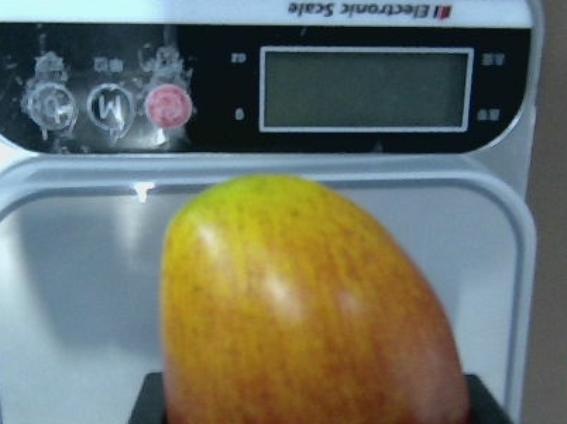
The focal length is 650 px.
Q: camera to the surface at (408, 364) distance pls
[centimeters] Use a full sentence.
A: In this image, the depth of the surface at (408, 364) is roughly 11.4 centimeters.
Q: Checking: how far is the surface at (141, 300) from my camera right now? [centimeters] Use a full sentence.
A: Looking through the camera, the surface at (141, 300) is about 16.1 centimeters away.
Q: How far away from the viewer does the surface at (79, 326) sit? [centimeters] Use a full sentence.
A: From the lens, the surface at (79, 326) is about 16.0 centimeters away.
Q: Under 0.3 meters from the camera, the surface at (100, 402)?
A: yep
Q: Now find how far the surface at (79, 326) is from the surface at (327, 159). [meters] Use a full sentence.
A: distance from the surface at (327, 159) to the surface at (79, 326) is roughly 0.075 meters
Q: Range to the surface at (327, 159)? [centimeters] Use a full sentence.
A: In camera coordinates, the surface at (327, 159) has a depth of 16.8 centimeters.
